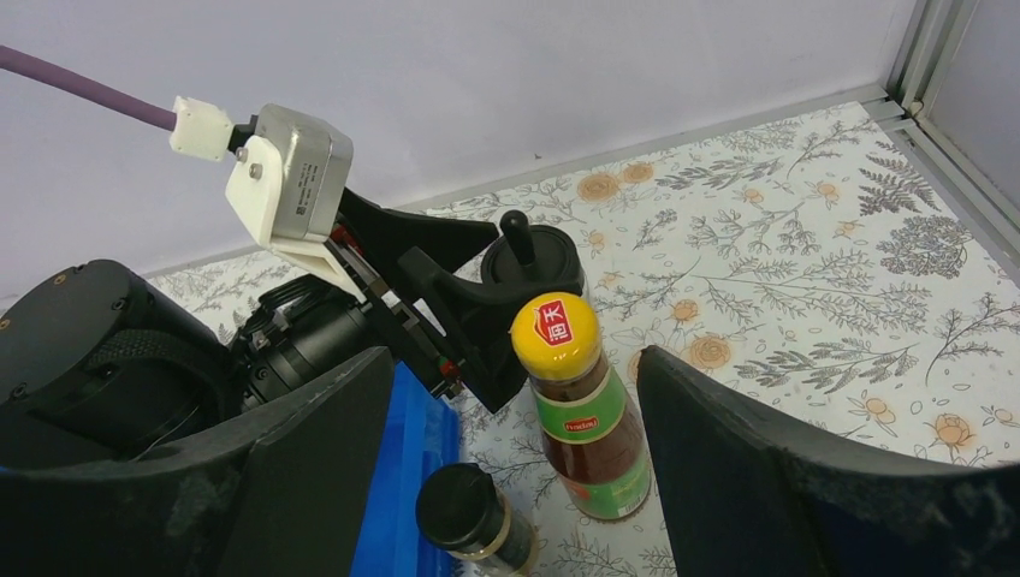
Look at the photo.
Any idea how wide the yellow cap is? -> 0.032m.
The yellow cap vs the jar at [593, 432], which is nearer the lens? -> The yellow cap.
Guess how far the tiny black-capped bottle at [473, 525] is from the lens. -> 0.240m.
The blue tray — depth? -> 0.296m.
